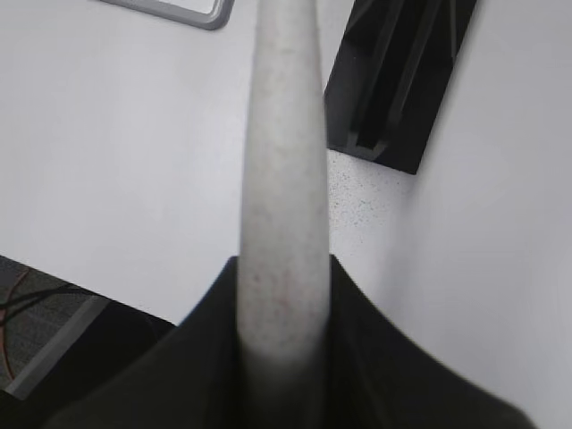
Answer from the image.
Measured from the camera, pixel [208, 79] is 0.33 m away.
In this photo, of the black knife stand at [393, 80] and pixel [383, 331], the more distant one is the black knife stand at [393, 80].
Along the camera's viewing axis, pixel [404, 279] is 0.31 m out.
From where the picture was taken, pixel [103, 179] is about 0.34 m away.
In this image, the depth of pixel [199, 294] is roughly 0.33 m.
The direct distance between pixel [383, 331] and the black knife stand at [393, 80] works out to 0.13 m.
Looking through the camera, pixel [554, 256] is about 0.29 m away.
